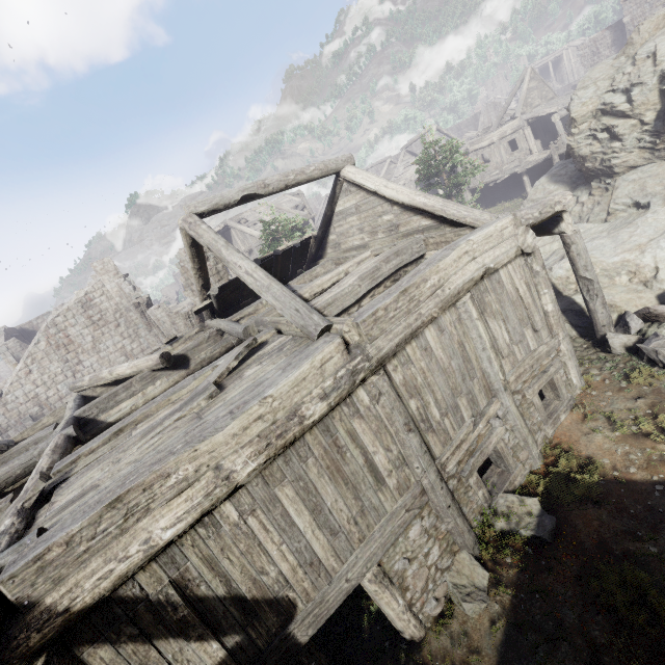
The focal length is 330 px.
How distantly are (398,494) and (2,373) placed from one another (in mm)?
78822

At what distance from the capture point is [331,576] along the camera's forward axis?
15.9ft

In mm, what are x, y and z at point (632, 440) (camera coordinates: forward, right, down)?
(6781, 6114, 2193)

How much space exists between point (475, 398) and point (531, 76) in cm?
3298

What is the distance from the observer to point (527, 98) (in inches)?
1051

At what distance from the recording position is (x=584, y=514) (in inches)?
240

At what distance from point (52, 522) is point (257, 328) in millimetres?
5474

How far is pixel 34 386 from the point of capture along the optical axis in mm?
21688

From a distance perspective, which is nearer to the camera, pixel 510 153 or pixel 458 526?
pixel 458 526

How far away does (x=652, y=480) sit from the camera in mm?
6047

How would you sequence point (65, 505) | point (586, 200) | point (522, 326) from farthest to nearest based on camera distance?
1. point (586, 200)
2. point (522, 326)
3. point (65, 505)

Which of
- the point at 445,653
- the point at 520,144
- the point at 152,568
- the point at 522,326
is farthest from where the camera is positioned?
the point at 520,144

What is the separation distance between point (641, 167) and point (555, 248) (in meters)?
3.69

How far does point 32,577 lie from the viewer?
316cm

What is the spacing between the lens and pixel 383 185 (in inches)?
347

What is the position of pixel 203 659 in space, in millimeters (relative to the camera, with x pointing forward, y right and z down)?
(3941, -1533, 3874)

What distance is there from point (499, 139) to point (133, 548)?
33.9 metres

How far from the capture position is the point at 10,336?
1226 inches

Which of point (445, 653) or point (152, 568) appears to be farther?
point (445, 653)

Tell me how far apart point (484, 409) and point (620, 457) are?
2917 millimetres

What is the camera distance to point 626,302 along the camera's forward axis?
934 cm

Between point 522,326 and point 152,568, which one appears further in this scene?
point 522,326

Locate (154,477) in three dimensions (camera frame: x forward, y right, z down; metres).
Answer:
(3.72, -1.99, 1.62)
